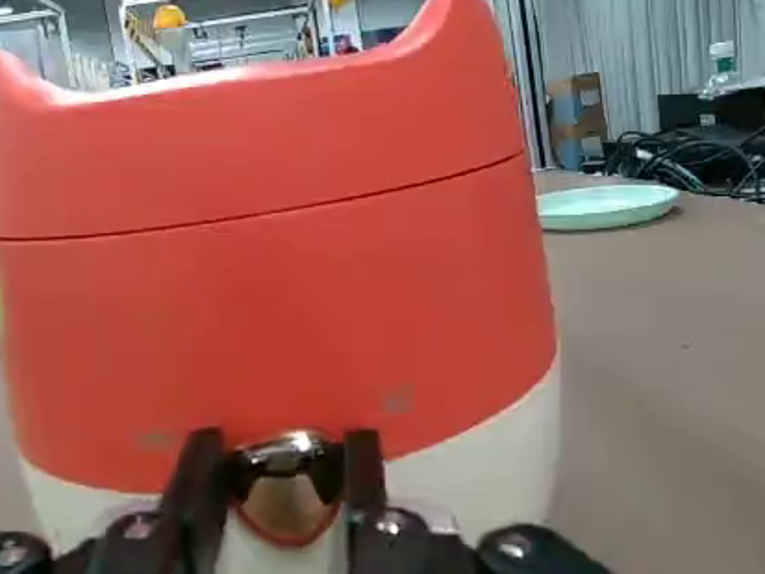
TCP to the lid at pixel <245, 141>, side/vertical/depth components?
9 millimeters left, 69 millimeters up and 5 millimeters forward.
